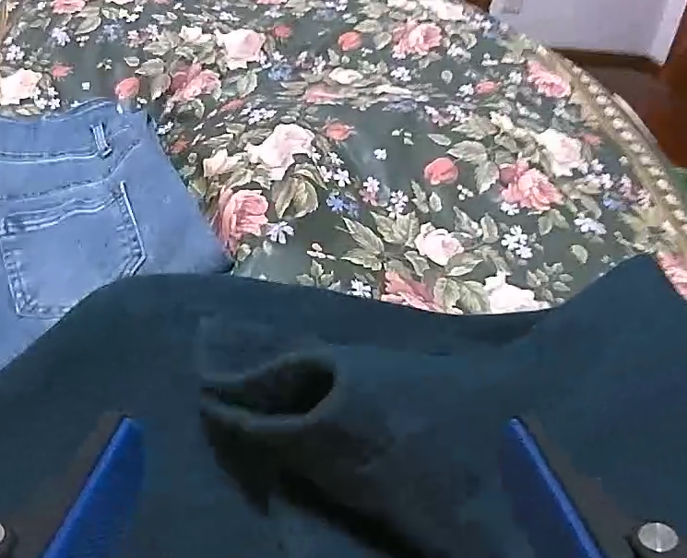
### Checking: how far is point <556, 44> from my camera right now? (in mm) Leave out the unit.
1979

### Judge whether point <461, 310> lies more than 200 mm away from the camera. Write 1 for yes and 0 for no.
1

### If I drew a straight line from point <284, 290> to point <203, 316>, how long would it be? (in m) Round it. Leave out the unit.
0.05

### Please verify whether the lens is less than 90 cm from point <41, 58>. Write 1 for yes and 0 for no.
1

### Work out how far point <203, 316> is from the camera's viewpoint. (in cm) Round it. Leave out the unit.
29

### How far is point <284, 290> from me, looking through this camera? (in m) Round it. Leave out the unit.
0.31

